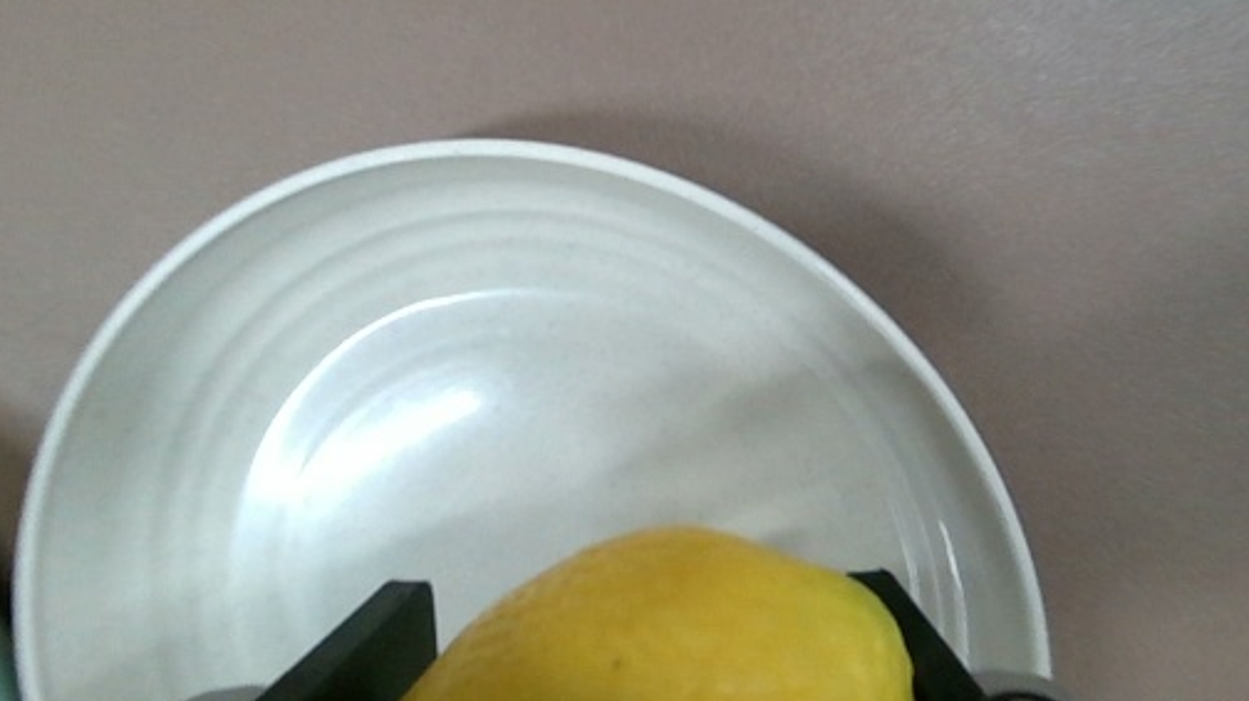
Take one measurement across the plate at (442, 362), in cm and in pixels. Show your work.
True size ≈ 18.4 cm
Edge pixels: (35, 470), (944, 389)
Size in the image = √((944 − 35)² + (470 − 389)²) = 913 px
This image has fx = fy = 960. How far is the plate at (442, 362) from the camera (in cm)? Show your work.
Depth = focal length × true size ÷ size in the image = 960 × 18.4 ÷ 913 = 19.3 cm
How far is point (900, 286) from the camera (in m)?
0.193
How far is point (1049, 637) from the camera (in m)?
0.195
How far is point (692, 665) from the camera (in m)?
0.113
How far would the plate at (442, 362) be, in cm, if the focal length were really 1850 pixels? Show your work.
Depth = focal length × true size ÷ size in the image = 1850 × 18.4 ÷ 913 = 37.3 cm
